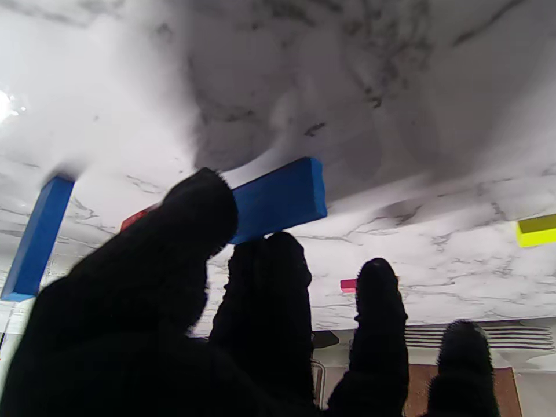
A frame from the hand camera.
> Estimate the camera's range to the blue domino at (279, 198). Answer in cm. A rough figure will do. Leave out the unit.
11
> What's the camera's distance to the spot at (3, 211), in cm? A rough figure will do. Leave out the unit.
14
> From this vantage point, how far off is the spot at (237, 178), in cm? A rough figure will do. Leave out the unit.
12
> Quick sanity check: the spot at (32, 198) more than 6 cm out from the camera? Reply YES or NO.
YES.
